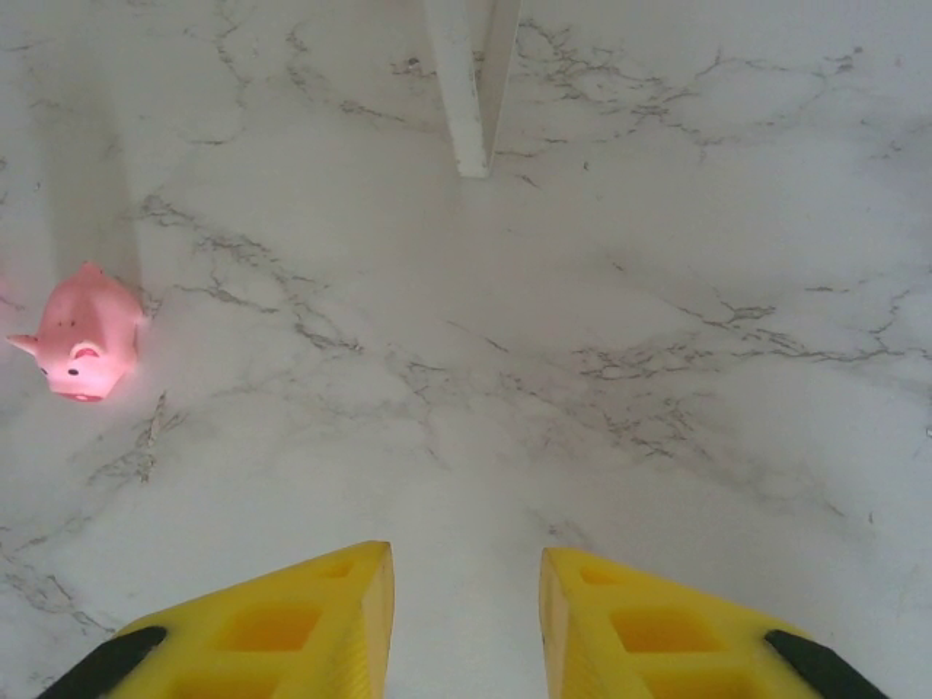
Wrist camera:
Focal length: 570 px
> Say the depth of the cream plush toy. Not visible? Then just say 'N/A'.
N/A
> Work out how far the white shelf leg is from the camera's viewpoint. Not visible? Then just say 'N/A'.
around 0.182 metres
